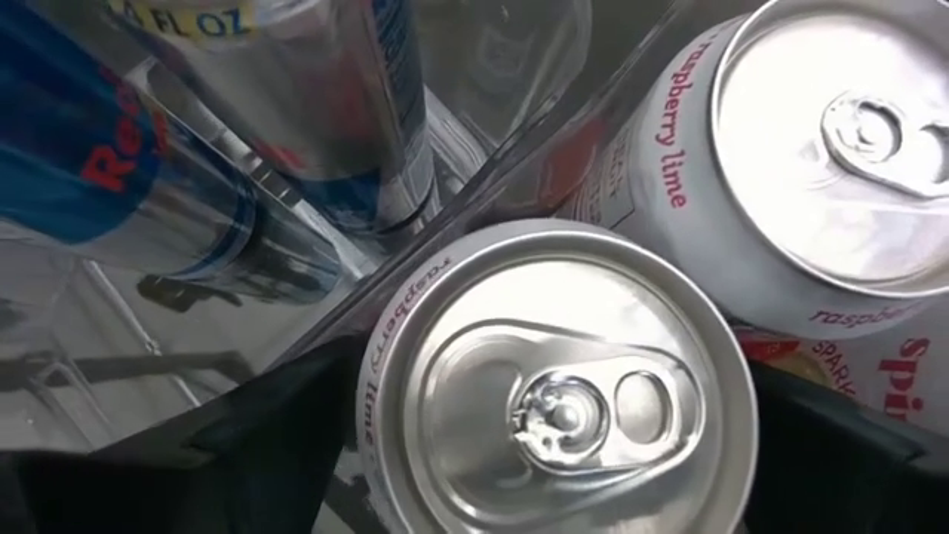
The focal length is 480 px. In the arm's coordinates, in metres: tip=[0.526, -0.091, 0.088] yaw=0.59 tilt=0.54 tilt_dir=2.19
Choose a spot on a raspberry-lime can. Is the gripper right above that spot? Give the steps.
Raspberry-lime can: at (556, 393)
Where the gripper would land: (521, 351)
Gap right in the image ≈ 0.003 m
Gap up in the image ≈ -0.007 m
Image right, in the arm's axes = (cos(yaw), sin(yaw)) = (cos(0.59), sin(0.59)) = (0.831, 0.556)
Image up, in the arm's axes = (-sin(yaw), cos(yaw)) = (-0.556, 0.831)
Move = gap right × image right + gap up × image up = 0.003 × (0.831, 0.556) + (-0.007) × (-0.556, 0.831) = (0.006, -0.004) m
Goal = tip + move = (0.526, -0.091) + (0.006, -0.004) = (0.532, -0.095) m
Length of the move = √(0.006² + (-0.004)²) = 0.007 m
Lined up (within 0.02 m)? 0.007 < 0.02, so yes
